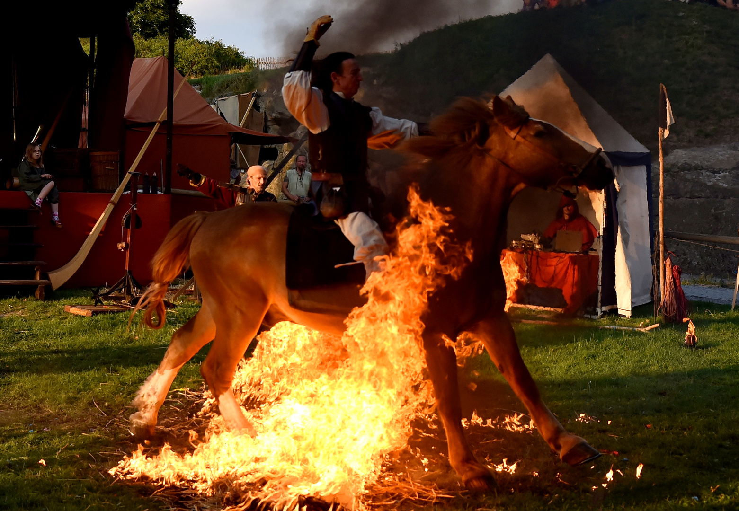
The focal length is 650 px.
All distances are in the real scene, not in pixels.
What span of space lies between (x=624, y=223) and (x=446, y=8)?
625 cm

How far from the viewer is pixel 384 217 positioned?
13.3ft

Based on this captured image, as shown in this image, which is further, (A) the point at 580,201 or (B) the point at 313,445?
(A) the point at 580,201

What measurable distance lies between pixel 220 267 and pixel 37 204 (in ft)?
27.5

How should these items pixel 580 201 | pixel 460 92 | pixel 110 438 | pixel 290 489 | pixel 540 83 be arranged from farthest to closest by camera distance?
pixel 580 201
pixel 540 83
pixel 460 92
pixel 110 438
pixel 290 489

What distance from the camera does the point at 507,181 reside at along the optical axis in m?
3.92

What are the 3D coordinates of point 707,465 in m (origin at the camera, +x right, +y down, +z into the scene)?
(2.26, 1.40, 4.31)

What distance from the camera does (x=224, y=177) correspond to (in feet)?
58.9

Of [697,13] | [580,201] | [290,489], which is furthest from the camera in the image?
[697,13]

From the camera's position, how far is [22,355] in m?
7.02

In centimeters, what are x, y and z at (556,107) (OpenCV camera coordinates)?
(186, -148, 646)

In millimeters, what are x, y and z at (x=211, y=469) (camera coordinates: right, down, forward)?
(-974, 1321, 3990)

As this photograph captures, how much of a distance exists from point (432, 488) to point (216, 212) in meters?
2.56

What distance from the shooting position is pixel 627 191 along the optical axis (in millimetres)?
10789

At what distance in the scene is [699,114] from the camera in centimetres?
2864

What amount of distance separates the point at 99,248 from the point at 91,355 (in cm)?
517

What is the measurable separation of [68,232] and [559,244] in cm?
871

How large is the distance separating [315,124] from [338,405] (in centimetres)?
185

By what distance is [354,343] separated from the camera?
13.6 feet

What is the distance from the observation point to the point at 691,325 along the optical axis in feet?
26.5

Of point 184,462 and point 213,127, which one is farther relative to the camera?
point 213,127

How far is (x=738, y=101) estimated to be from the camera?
29.0m

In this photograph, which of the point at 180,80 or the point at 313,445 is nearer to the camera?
the point at 313,445
